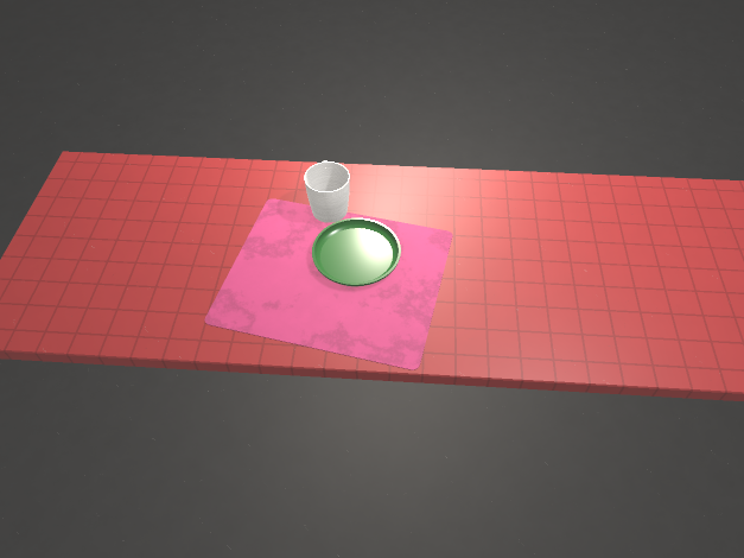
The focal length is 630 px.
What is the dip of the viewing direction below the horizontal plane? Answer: around 51 deg
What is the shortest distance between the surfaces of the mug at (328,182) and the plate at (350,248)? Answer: around 1.3 cm
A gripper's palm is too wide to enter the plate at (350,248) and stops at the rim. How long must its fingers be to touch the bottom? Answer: around 1.3 cm
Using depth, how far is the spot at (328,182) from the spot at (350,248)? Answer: around 15.6 cm
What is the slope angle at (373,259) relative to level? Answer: around 0 deg
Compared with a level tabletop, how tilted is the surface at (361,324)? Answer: around 0 deg
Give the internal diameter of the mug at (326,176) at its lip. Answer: around 8.2 cm
